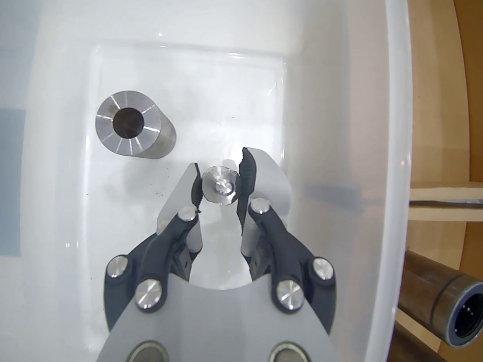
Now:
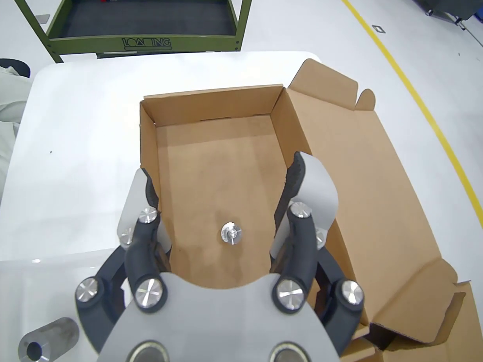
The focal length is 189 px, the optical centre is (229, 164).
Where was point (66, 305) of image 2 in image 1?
[158, 99]
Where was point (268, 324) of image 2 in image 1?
on the gripper
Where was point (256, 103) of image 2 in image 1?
out of view
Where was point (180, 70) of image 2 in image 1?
out of view
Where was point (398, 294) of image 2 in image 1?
out of view
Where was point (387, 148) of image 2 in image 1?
out of view
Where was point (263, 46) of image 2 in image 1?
out of view
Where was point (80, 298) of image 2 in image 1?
on the gripper
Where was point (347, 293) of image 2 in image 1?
on the gripper
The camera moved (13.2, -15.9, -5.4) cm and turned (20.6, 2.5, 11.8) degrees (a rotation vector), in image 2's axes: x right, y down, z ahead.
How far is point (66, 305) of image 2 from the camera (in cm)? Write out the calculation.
Match in image 1: (158, 99)
Lens distortion: too large to triangulate
Depth ≈ 21.6 cm
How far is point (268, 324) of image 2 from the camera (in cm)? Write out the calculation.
Match in image 1: it moves with the camera, so can't triangulate
Depth ≈ 5.1 cm
